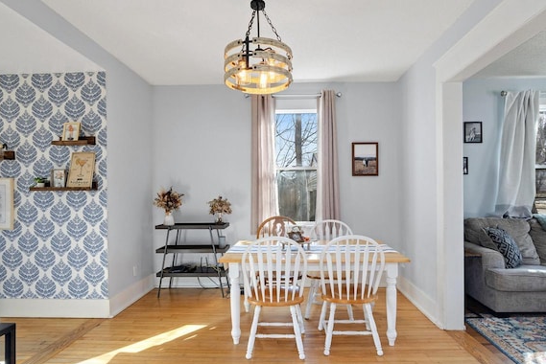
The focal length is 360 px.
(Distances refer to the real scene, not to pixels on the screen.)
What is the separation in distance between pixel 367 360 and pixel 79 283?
115 inches

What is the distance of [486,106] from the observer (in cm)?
446

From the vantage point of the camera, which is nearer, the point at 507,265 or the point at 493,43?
the point at 493,43

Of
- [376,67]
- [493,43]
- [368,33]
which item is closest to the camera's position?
[493,43]

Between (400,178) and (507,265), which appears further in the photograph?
(400,178)

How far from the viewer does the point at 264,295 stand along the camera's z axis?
109 inches

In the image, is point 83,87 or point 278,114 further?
point 278,114

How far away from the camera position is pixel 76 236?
373cm

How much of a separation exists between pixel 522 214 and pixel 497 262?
111cm

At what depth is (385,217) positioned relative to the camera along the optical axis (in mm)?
4701

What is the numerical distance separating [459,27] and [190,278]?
4169mm

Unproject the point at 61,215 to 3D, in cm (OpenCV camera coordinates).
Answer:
(-215, 34, 374)

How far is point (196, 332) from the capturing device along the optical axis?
10.7ft

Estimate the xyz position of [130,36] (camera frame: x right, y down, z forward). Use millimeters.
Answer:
(-1300, -1333, 3377)

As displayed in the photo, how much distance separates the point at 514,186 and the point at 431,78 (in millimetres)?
1909

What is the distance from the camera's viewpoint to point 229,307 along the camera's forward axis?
3.99m

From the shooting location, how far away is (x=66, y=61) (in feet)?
11.4

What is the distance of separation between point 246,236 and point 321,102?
203 cm

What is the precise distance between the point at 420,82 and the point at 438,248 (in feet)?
5.79

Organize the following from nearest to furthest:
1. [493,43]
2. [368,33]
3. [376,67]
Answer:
[493,43] < [368,33] < [376,67]

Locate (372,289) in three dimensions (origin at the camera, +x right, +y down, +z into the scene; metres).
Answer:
(0.81, 0.87, 2.86)

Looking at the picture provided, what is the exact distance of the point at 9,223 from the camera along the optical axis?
372cm

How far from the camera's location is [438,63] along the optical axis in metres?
3.29
